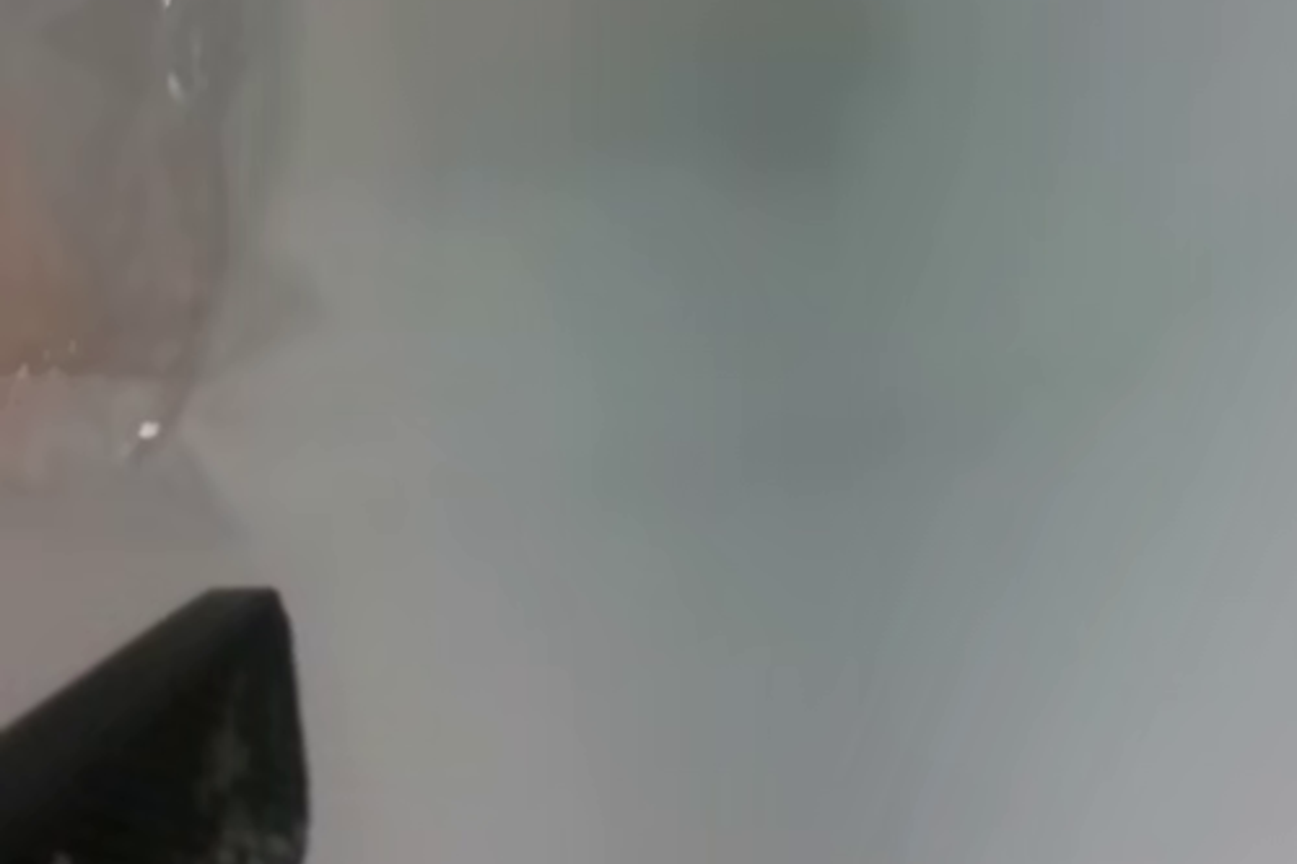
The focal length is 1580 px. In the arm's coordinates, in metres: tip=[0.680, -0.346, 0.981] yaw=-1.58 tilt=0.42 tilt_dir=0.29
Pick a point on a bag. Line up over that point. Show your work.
Bag: pixel (130, 58)
Going straight down, the gripper lands at: (946, 435)
Error right in the image ≈ -0.180 m
Error up in the image ≈ 0.082 m
Image right, in the arm's axes = (cos(yaw), sin(yaw)) = (cos(-1.58), sin(-1.58)) = (-0.009, -1.000)
Image up, in the arm's axes = (-sin(yaw), cos(yaw)) = (1.000, -0.009)
Move = error right × image right + error up × image up = -0.180 × (-0.009, -1.000) + 0.082 × (1.000, -0.009) = (0.084, 0.179) m
Target = tip + move = (0.680, -0.346) + (0.084, 0.179) = (0.764, -0.167) m
Distance to move = √(0.084² + 0.179²) = 0.198 m
Already lined up (within 0.02 m)? 0.198 ≥ 0.02, so no
